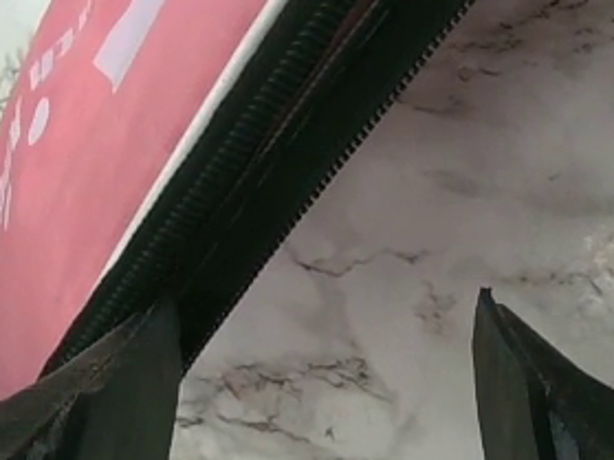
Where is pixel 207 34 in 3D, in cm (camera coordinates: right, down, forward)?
(-1.6, -3.2, 14.0)

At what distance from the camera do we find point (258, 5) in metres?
0.127

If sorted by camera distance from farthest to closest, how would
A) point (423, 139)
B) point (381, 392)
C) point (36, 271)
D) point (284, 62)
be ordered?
point (381, 392), point (423, 139), point (36, 271), point (284, 62)

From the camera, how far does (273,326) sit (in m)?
0.315

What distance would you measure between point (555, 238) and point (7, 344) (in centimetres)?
14.0

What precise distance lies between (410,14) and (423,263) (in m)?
0.146

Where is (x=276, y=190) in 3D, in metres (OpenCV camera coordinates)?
(-0.005, -0.006, 0.139)

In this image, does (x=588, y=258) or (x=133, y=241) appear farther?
(x=588, y=258)

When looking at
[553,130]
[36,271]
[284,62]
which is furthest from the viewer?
[553,130]

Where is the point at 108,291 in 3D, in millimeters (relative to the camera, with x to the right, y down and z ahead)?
(-32, 10, 145)

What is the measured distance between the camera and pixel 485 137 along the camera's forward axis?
0.785ft

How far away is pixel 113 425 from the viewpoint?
111 millimetres

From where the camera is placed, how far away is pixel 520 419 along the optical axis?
4.18 inches

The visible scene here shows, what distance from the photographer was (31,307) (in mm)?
177

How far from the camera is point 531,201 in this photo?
0.770 feet

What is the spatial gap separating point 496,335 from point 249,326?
201 mm

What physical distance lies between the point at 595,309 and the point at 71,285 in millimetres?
140

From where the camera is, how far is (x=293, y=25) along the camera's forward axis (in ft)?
0.399

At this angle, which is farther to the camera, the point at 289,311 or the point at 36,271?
the point at 289,311

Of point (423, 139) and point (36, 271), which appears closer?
point (36, 271)

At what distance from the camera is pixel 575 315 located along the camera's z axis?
23.4cm

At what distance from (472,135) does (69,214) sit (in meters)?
0.119

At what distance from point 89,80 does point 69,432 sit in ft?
0.354
